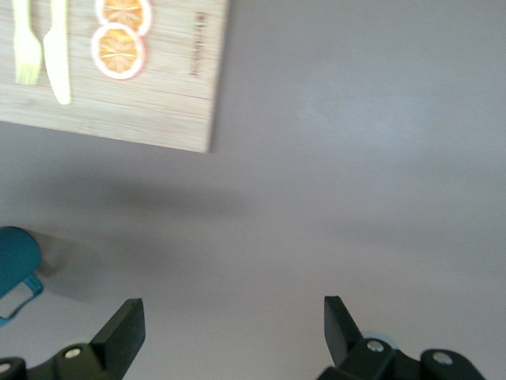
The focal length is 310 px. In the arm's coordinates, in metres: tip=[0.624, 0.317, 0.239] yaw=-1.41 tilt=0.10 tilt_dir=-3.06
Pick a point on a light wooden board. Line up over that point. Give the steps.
Light wooden board: at (162, 107)
Spot straight below the gripper: (246, 198)
Error right in the image ≈ -0.096 m
Error up in the image ≈ 0.116 m
Image right, in the arm's axes = (cos(yaw), sin(yaw)) = (cos(-1.41), sin(-1.41)) = (0.160, -0.987)
Image up, in the arm's axes = (-sin(yaw), cos(yaw)) = (0.987, 0.160)
Move = error right * image right + error up * image up = -0.096 * (0.160, -0.987) + 0.116 * (0.987, 0.160) = (0.099, 0.113) m
Target = tip + move = (0.624, 0.317) + (0.099, 0.113) = (0.723, 0.430) m
Length of the move = sqrt(0.099^2 + 0.113^2) = 0.150 m
Lined up already (within 0.02 m)? 0.150 >= 0.02, so no
